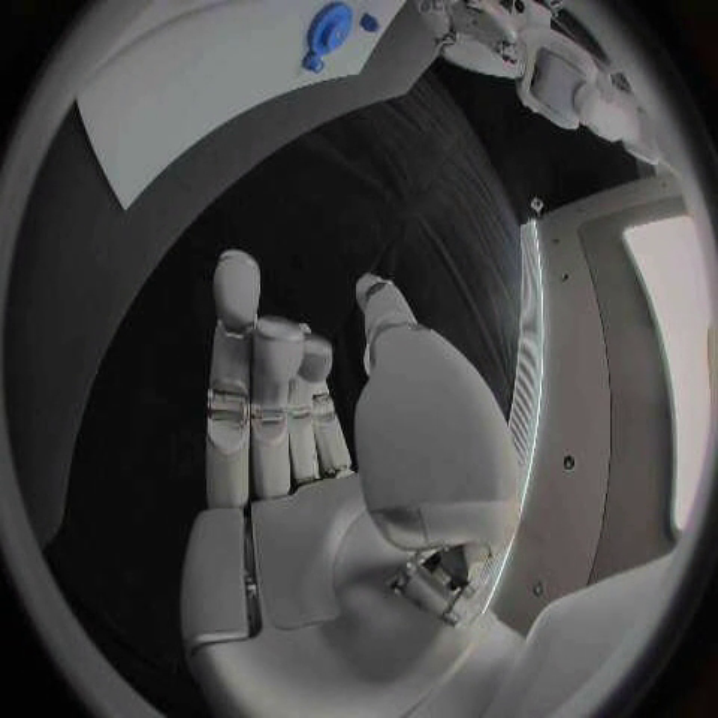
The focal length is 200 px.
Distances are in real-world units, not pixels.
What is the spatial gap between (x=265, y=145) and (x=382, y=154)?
735 mm

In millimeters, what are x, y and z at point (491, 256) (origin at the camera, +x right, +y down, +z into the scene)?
(1038, -618, 1239)

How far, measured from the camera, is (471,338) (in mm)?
963

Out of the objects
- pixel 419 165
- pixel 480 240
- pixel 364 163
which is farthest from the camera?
pixel 480 240

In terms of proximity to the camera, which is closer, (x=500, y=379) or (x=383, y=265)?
(x=383, y=265)

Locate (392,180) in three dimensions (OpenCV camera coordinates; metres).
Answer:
(0.170, -0.629, 0.745)

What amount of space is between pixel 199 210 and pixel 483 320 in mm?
1316

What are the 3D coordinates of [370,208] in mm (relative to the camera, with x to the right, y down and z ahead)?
(59, -441, 660)

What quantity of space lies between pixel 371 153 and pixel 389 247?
1.248 ft

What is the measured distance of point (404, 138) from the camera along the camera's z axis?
2.754 feet

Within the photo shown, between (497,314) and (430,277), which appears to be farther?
(497,314)

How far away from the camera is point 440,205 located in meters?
0.932

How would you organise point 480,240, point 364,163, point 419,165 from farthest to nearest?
point 480,240
point 419,165
point 364,163

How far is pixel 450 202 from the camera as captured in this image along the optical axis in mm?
1005

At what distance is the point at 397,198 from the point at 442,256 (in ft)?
1.041

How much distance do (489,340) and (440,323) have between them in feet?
1.749

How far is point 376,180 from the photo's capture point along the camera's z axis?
27.18 inches

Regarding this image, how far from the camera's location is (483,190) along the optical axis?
1384 millimetres

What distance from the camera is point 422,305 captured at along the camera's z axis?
77.0 centimetres

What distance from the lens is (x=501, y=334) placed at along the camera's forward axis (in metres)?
1.192

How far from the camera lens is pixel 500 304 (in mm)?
1234

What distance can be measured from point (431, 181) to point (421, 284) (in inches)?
23.40

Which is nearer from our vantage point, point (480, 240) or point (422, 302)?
point (422, 302)
